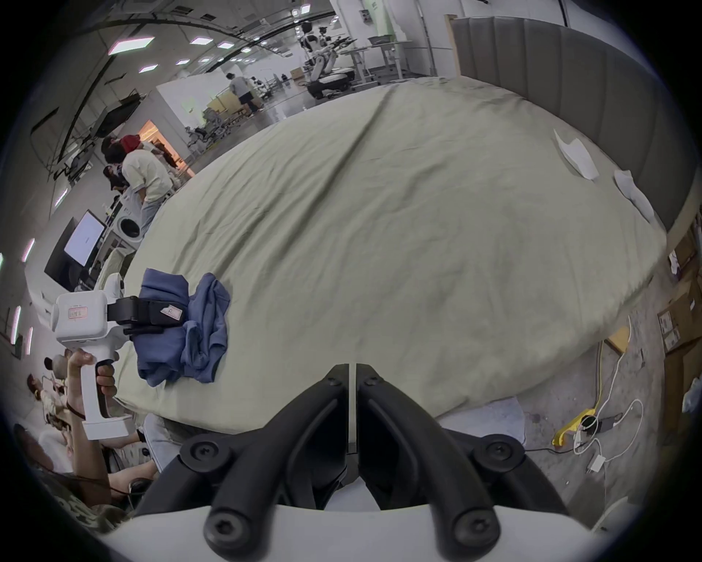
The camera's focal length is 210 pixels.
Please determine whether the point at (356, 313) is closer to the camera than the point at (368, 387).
nope

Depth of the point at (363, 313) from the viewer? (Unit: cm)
Depth: 20.0 cm.

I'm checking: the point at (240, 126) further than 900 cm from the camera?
nope

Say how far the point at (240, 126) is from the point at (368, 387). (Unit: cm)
Looks like 668.5 cm.

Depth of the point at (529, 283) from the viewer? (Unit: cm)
That's 15.8 cm.

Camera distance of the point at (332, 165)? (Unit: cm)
I'd estimate 35.9 cm.

